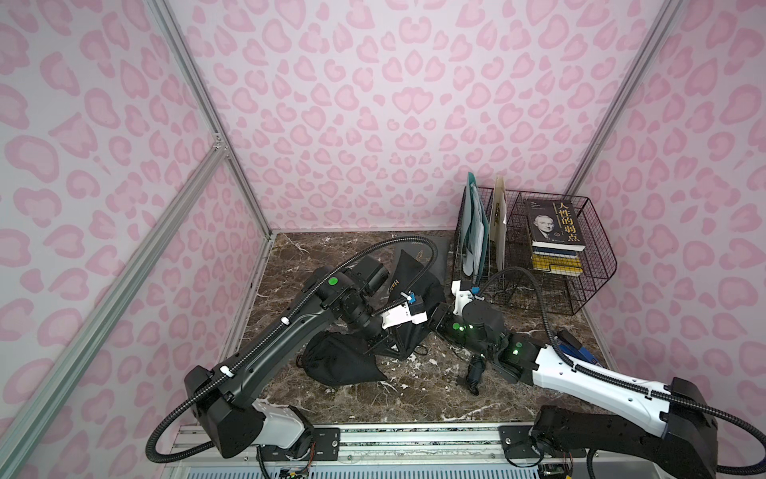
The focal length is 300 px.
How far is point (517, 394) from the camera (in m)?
0.833
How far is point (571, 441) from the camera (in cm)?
60.2
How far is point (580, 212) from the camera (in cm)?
102.2
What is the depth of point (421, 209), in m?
1.201
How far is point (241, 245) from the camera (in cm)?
110.5
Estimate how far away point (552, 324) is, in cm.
96.2
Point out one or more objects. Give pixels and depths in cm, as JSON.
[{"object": "dark green hair dryer", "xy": [476, 364], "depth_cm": 84.8}, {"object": "green file folder", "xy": [476, 251], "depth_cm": 92.0}, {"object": "black wire file rack", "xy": [532, 240], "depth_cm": 89.3}, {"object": "black portrait book", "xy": [553, 222], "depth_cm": 94.1}, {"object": "yellow striped book", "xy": [564, 261], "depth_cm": 97.5}]
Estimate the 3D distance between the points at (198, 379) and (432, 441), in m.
0.596
